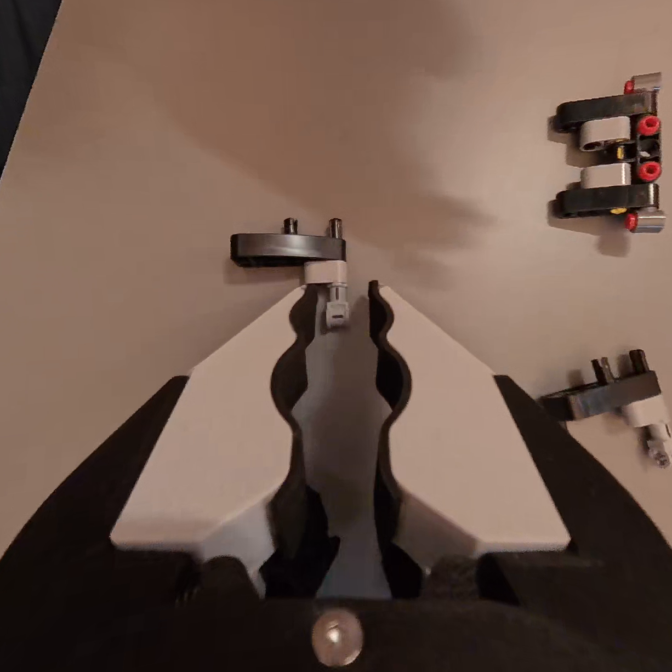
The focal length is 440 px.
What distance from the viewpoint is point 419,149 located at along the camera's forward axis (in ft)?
0.542

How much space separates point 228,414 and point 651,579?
7.0 cm

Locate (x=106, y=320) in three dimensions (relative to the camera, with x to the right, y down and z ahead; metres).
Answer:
(-0.085, -0.005, 0.164)

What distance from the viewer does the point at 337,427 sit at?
0.513 feet

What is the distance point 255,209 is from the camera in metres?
0.166

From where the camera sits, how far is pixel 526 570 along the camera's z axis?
0.196 ft

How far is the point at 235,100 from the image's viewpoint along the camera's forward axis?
170 mm

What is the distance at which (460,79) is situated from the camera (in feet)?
0.548

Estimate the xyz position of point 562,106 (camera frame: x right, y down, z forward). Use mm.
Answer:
(81, -83, 157)

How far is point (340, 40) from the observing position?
0.559 ft

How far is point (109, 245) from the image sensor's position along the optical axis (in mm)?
166

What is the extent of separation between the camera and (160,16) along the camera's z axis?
6.86 inches

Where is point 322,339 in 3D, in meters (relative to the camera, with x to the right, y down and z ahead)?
(-0.005, 0.001, 0.160)
